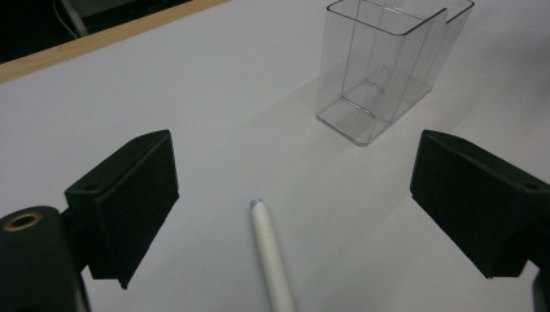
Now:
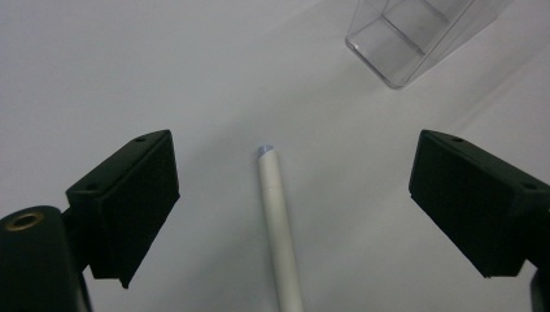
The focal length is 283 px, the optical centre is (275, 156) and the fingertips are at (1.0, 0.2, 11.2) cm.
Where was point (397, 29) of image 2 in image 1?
[356, 104]
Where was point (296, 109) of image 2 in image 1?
[281, 169]
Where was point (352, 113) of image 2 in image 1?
[329, 168]
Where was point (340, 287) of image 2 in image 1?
out of view
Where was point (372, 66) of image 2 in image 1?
[340, 131]
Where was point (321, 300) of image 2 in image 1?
out of view
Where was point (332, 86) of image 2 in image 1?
[309, 149]
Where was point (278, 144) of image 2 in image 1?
[267, 199]
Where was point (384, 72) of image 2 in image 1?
[350, 134]
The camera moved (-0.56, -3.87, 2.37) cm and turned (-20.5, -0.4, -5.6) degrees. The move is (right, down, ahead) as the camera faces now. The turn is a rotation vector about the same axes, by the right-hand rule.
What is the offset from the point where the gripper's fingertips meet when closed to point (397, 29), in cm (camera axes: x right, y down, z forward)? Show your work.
In image 1: (356, 104)
Lens distortion: small
Corrected for the turn = (356, 104) rotated by (20.5, 0.4, 5.6) degrees = (380, -3)
Parallax in y = -3 - 29 = -32 px
Pixels from centre = -3 - 156 = -159 px
Depth = (focal length * move down - pixels from centre * move ahead) / parallax = (283 * (-3.87) - (-159) * 2.37) / (-32) = (-1095.21 - (-376.83)) / (-32) = -718.38 / (-32) = 22.4 cm
Right of the camera ~ 9.8 cm
Down from the camera ~ -10.1 cm
Offset = (right, down, depth) - fingertips = (9.8, -10.1, 22.4) - (1.0, 0.2, 11.2) = (8.8, -10.3, 11.2) cm
If I closed now, would that point be between the fingertips? no
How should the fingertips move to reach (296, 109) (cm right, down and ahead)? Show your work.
In image 1: (281, 169)
Lens distortion: small
Corrected for the turn = (281, 169) rotated by (20.5, 0.4, 5.6) degrees = (287, 66)
Parallax in y = 66 - 109 = -43 px
Pixels from centre = 66 - 156 = -90 px
Depth = (focal length * move down - pixels from centre * move ahead) / parallax = (283 * (-3.87) - (-90) * 2.37) / (-43) = (-1095.21 - (-213.3)) / (-43) = -881.91 / (-43) = 20.5 cm
Right of the camera = (x - centre x) * depth / focal length = (296 - 275) * 20.5 / 283 = 1.5 cm
Down from the camera = (y - centre y) * depth / focal length = (109 - 156) * 20.5 / 283 = -3.4 cm
Offset = (right, down, depth) - fingertips = (1.5, -3.4, 20.5) - (1.0, 0.2, 11.2) = (0.5, -3.6, 9.3) cm
If I closed now, would that point be between the fingertips? no
